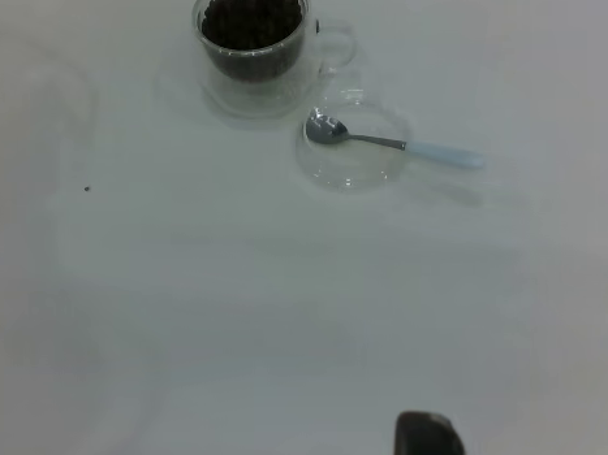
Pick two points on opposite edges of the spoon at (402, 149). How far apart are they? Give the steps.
Real size ≈ 13.0 cm
Edges: (305, 123), (473, 168)
Size in pixels = sqrt((473 - 305)^2 + (168 - 123)^2) = 174 px
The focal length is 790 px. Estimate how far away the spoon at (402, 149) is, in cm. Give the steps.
Distance = focal length * real size / size in pixels = 790 * 13.0 / 174 = 59.0 cm
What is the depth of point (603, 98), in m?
0.598
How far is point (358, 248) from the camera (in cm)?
55.1
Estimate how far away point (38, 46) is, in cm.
68.7
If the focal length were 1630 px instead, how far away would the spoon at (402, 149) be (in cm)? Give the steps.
Distance = focal length * real size / size in pixels = 1630 * 13.0 / 174 = 121.8 cm
